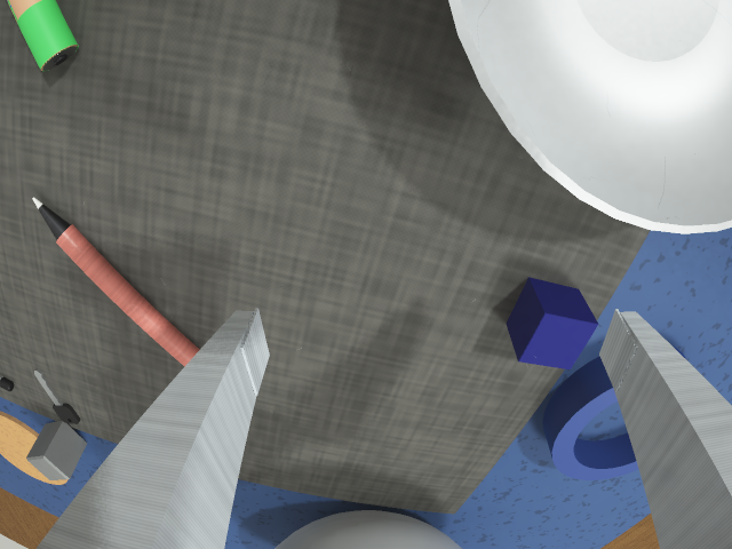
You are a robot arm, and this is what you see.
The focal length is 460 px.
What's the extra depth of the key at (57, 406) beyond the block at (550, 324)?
About 9.0 centimeters further away.

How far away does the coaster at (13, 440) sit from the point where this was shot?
Depth: 30.9 centimeters.

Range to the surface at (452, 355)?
Roughly 22.4 centimeters.

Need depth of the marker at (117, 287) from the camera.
19.9 centimeters from the camera.

